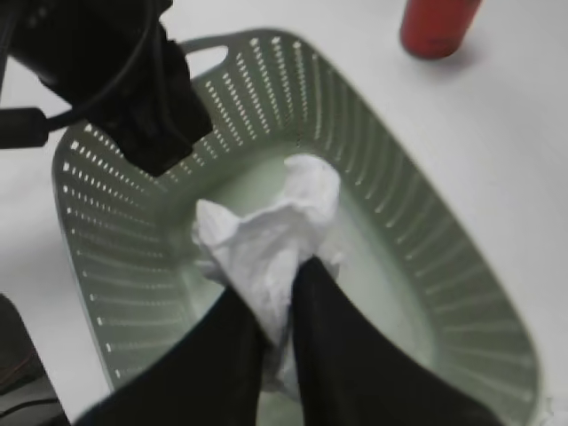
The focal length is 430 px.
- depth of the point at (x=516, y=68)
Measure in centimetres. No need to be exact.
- About 37 cm.
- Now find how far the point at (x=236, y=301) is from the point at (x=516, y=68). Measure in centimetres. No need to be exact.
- About 37 cm.
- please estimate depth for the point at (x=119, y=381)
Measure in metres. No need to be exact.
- About 0.19 m.
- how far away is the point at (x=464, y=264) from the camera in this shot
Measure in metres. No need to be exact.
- About 0.20 m.
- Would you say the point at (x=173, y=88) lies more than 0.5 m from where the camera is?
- Nope.
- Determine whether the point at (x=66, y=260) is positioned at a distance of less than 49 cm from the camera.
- Yep.
